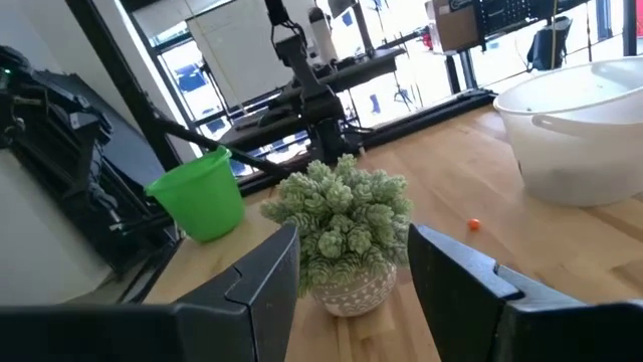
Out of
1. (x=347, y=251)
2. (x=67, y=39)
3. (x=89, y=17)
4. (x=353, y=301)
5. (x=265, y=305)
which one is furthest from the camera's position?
(x=67, y=39)

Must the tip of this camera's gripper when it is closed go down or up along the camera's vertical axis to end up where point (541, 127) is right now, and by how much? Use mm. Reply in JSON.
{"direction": "up", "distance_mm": 70}

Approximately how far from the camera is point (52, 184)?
260.2 centimetres

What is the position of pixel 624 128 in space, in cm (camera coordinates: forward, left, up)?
(28.1, -25.9, 4.6)

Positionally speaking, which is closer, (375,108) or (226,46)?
(226,46)

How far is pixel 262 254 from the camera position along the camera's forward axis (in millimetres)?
79

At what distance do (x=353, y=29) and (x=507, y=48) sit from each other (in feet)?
9.066

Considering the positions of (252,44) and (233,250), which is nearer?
(233,250)

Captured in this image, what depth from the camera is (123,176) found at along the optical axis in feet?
8.894

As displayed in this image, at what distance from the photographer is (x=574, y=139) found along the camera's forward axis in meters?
0.300

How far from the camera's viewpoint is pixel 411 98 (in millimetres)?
3683

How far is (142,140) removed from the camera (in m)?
3.369

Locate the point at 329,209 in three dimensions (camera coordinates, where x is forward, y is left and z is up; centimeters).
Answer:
(28.3, -0.1, -2.5)

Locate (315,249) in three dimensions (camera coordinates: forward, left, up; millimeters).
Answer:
(275, 11, -58)

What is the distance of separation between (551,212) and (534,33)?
380.0 cm

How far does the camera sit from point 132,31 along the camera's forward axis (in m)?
3.339

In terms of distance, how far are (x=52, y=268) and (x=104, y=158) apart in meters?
1.080

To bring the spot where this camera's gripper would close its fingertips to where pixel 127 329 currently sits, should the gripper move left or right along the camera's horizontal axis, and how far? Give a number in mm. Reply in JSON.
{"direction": "left", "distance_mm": 32}

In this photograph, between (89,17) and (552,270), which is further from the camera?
(89,17)

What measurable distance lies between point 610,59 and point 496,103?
0.130m

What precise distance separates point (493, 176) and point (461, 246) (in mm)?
421

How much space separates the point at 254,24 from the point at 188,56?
0.859 m

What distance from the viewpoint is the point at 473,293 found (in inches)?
2.65

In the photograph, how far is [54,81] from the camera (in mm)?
2835

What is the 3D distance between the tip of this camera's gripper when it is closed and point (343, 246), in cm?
15.5

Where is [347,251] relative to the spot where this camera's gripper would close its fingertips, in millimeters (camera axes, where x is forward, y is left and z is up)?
(159, -5, -40)

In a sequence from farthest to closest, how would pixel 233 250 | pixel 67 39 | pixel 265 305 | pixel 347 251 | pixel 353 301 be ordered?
1. pixel 67 39
2. pixel 233 250
3. pixel 353 301
4. pixel 347 251
5. pixel 265 305
